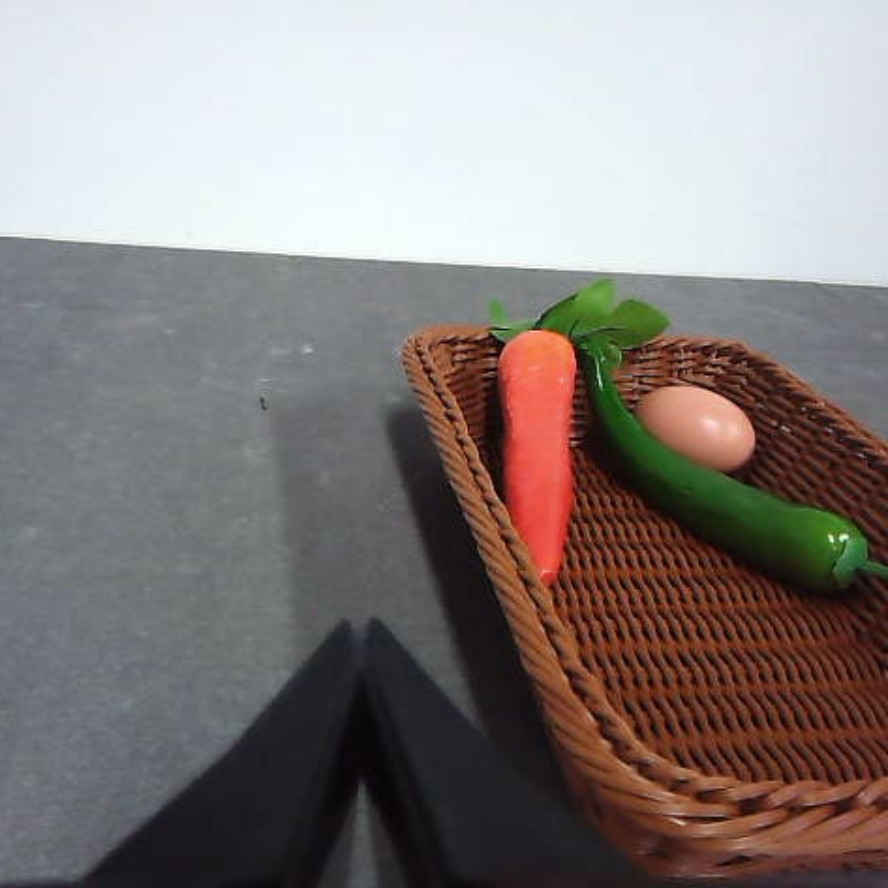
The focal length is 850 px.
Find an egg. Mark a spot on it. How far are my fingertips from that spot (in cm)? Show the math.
Where the fingertips would meet: pixel (368, 643), depth ≈ 12.3 cm
Egg: pixel (699, 425), depth ≈ 41.2 cm
Forward = object depth − fingertip depth = 41.2 − 12.3 = 28.9 cm
Right of the fingertips ≈ 16.2 cm
Down from the fingertips ≈ -3.6 cm
Distance = √(forward² + right² + down²) = √(28.9² + 16.2² + (-3.6)²) = 33.3 cm
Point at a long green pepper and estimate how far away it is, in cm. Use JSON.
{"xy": [714, 504], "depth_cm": 37.1}
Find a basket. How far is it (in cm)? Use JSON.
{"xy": [498, 552], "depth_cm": 27.4}
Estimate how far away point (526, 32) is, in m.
0.661
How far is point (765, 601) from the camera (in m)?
0.346
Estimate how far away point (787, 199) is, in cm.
76.9
